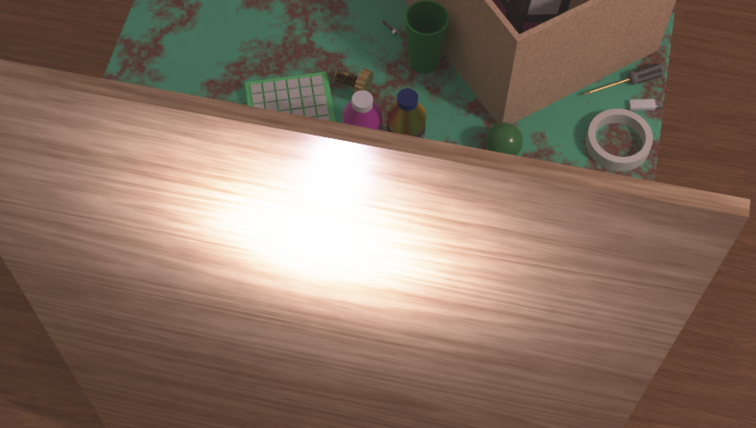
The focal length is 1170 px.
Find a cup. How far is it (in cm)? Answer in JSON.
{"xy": [421, 43], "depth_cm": 175.9}
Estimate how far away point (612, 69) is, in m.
1.832
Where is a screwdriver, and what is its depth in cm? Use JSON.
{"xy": [638, 76], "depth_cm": 181.4}
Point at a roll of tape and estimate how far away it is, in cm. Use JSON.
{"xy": [625, 119], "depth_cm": 178.5}
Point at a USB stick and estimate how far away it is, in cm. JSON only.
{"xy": [645, 104], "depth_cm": 180.2}
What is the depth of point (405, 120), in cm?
165.6
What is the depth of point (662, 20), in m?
1.789
